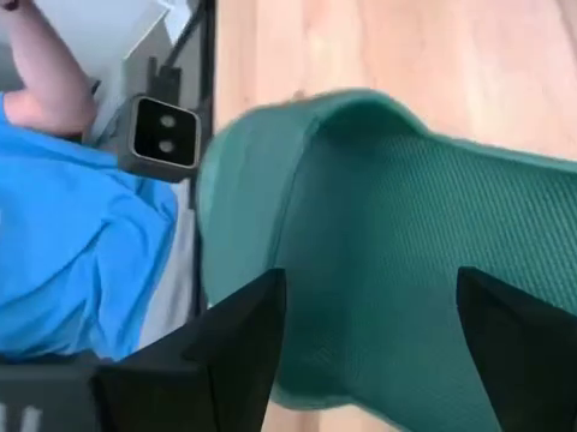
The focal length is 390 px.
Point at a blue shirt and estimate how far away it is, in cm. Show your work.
Position in the image: (60, 222)
Endpoints: (61, 140), (61, 353)
Apparent size = 353 - 140 = 213 px
Actual size: about 36.6 cm
Depth = focal length * actual size / apparent size = 390 * 36.6 / 213 = 67.0 cm
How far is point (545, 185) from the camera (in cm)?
11.5
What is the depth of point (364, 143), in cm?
14.9
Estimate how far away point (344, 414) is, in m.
0.168
